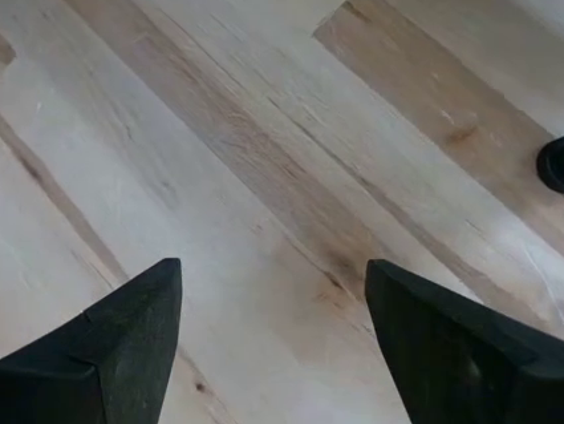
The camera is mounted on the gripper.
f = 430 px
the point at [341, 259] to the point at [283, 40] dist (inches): 5.1
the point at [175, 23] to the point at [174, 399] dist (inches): 8.5
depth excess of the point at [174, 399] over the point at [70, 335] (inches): 6.4
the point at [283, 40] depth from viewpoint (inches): 9.8
